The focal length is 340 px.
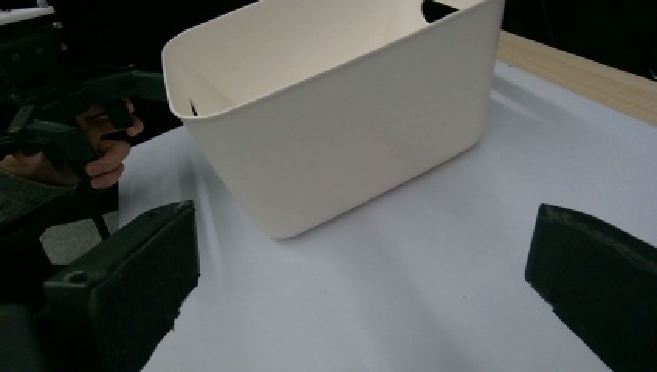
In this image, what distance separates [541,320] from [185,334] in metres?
0.26

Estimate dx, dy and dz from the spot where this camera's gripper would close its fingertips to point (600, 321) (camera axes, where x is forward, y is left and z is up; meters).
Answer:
(-0.052, -0.040, -0.018)

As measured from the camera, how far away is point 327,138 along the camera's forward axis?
0.24 m

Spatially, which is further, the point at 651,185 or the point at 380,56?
the point at 651,185

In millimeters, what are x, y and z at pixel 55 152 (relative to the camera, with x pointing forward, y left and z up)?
(232, 189, 23)

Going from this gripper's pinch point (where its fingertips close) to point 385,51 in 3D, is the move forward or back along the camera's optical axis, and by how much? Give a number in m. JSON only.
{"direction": "forward", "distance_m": 0.098}

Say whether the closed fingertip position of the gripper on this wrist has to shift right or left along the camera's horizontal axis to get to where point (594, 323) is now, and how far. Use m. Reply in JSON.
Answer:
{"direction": "right", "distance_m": 0.040}

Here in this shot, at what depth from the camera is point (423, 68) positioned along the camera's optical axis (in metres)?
0.23

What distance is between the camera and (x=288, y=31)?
0.36 meters

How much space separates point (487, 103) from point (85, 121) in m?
0.38

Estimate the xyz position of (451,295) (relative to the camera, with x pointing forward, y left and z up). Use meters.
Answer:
(0.240, -0.088, -0.078)

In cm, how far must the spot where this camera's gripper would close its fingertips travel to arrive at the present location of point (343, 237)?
18.8

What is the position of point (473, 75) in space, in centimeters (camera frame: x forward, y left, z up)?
(25.9, -11.2, 8.5)

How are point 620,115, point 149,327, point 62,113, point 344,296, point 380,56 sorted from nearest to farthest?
point 149,327, point 380,56, point 344,296, point 62,113, point 620,115

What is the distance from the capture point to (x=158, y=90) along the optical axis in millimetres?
301

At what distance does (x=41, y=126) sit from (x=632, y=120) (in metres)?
0.48

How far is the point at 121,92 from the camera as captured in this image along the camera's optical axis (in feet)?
1.01

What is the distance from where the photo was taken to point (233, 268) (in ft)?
0.99

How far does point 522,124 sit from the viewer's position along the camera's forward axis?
0.34 metres

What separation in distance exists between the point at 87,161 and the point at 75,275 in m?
0.32

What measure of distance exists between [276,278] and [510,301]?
0.18m

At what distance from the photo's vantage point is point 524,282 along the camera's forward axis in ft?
0.77

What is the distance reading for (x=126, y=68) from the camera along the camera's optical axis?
0.31 metres

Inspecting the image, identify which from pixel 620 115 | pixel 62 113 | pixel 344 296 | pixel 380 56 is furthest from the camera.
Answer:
pixel 620 115

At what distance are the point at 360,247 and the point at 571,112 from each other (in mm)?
252

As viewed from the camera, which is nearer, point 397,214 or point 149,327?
point 149,327

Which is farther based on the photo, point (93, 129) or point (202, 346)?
point (93, 129)
